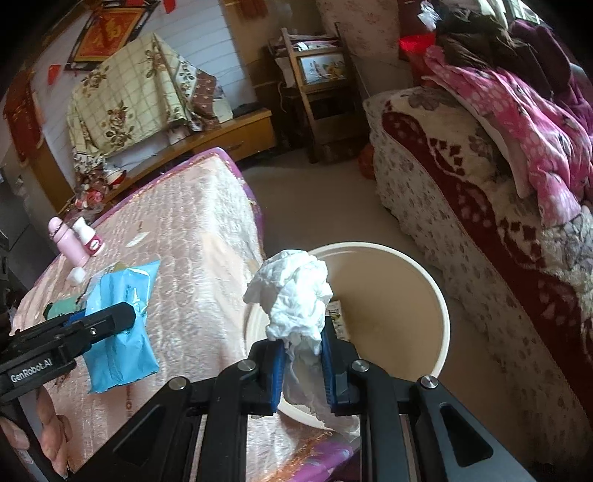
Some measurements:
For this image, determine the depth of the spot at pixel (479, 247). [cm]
34.3 cm

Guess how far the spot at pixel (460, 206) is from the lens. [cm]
37.4 cm

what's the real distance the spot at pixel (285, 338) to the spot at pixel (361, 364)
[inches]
1.3 in

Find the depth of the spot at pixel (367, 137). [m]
1.222 m

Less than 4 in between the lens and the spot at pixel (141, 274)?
no

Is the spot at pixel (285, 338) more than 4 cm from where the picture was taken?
yes

